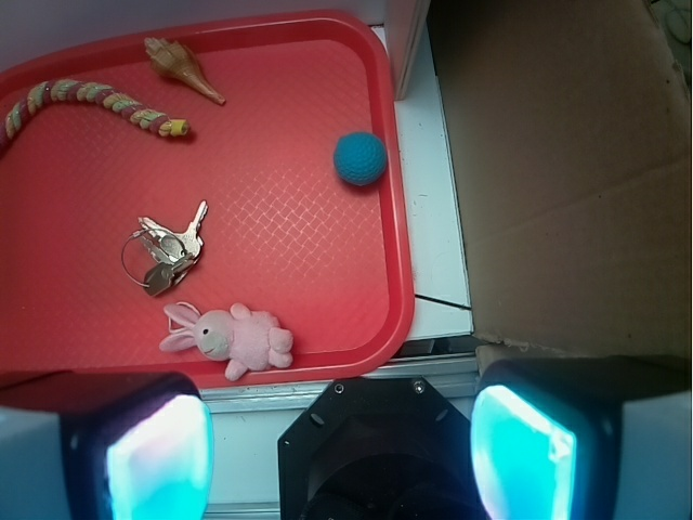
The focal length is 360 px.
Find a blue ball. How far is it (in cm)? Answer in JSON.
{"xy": [360, 158], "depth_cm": 26.9}
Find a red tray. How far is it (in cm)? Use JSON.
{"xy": [403, 271], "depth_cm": 27.9}
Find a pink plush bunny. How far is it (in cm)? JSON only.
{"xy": [231, 338], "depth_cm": 26.3}
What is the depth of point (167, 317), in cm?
29.2
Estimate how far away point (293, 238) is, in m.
0.294
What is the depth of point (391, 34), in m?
0.285
